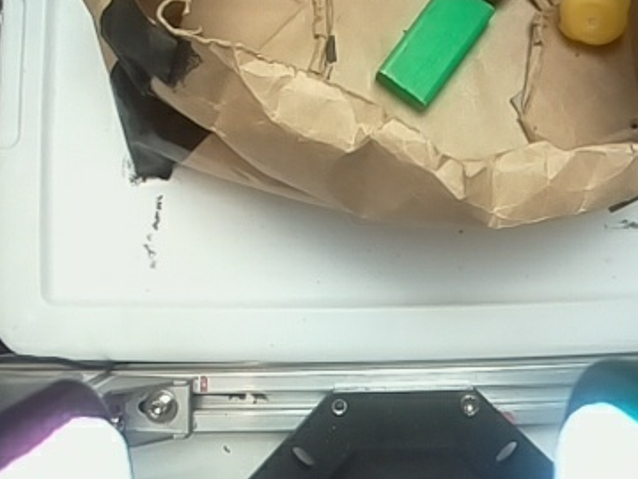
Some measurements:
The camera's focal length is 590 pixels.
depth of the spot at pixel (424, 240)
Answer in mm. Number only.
300
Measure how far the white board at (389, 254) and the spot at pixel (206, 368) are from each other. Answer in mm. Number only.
112
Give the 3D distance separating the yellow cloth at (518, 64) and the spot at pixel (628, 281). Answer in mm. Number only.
yellow cloth not found
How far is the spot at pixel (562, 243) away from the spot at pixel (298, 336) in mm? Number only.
144
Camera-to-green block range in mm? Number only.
281
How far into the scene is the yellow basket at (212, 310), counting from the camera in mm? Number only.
not in the image
